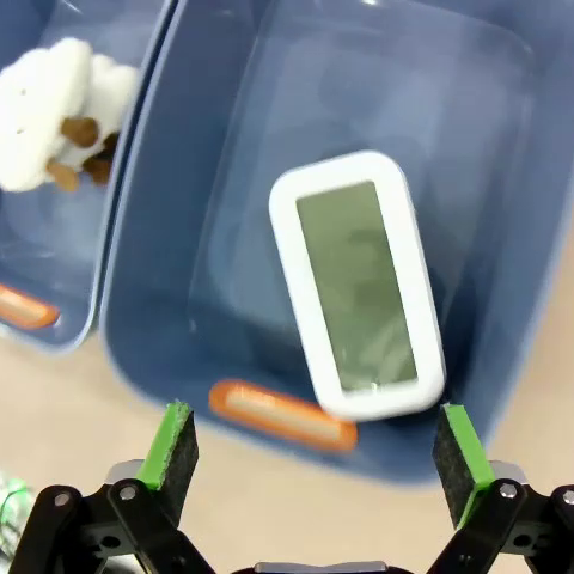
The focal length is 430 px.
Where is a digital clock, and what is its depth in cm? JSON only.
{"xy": [358, 281], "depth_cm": 21.4}
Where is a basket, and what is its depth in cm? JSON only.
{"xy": [525, 215], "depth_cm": 20.6}
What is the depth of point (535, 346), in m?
0.256
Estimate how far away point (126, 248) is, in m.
0.204
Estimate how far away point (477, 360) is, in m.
0.224
